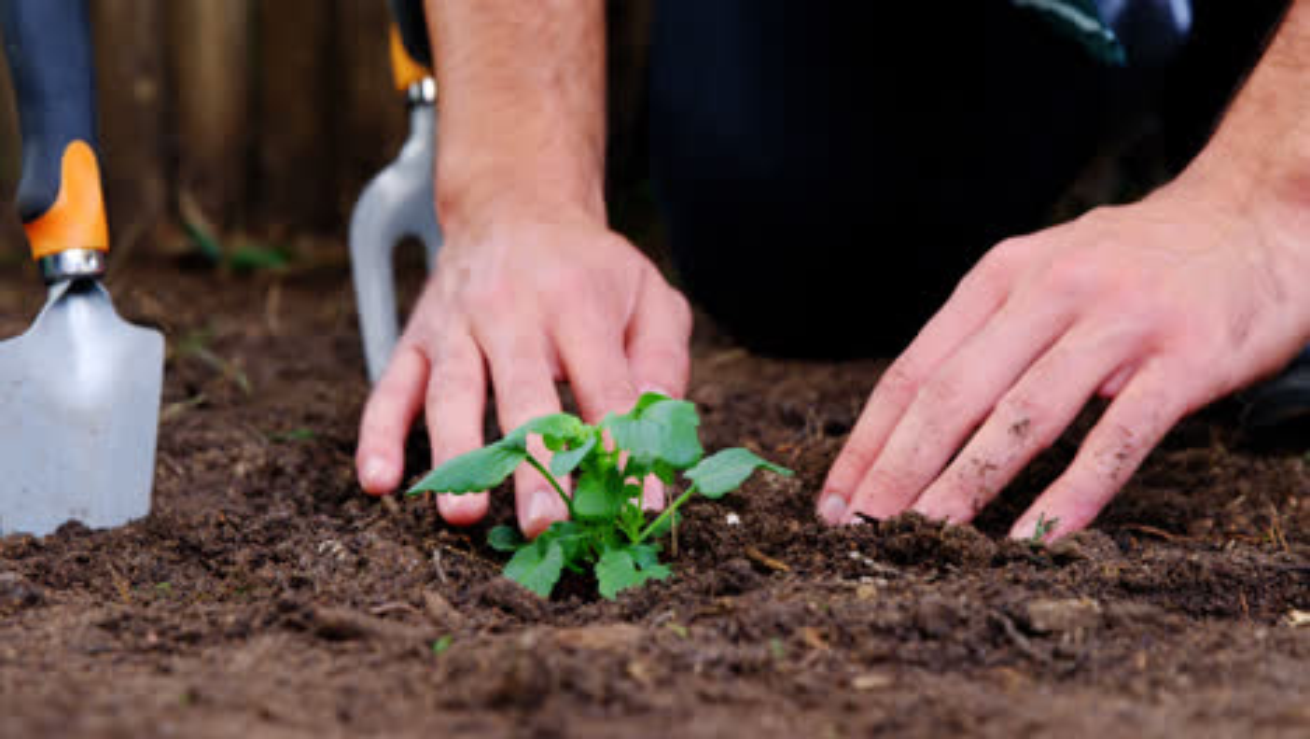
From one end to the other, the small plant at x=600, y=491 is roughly 13 centimetres.
